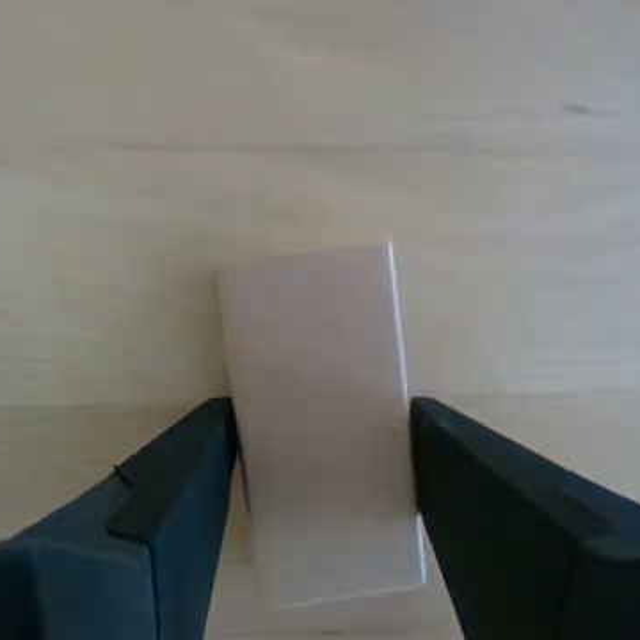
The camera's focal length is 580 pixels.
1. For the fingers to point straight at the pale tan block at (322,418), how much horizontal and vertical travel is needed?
0.001 m right; 0.008 m up.
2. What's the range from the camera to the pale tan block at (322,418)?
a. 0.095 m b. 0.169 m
a. 0.095 m
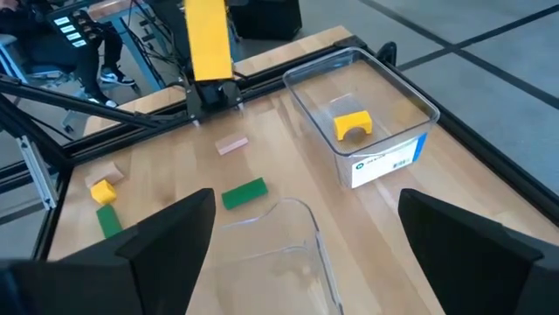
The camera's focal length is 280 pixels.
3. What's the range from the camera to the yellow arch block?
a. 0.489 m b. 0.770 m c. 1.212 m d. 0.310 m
a. 0.489 m
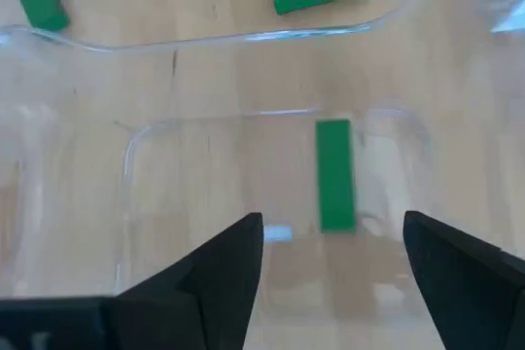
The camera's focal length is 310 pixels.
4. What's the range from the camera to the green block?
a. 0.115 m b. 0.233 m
b. 0.233 m
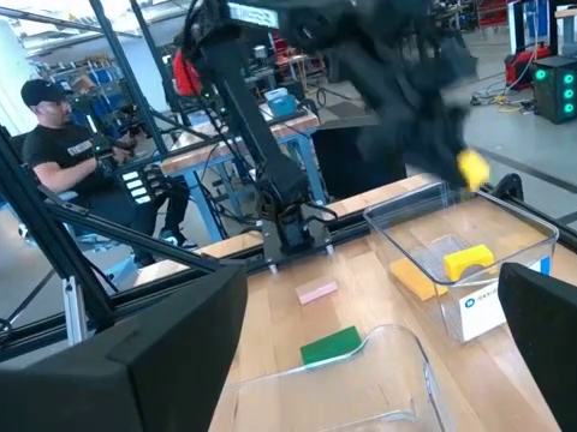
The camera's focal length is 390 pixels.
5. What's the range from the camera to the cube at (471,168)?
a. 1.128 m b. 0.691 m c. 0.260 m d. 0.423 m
d. 0.423 m
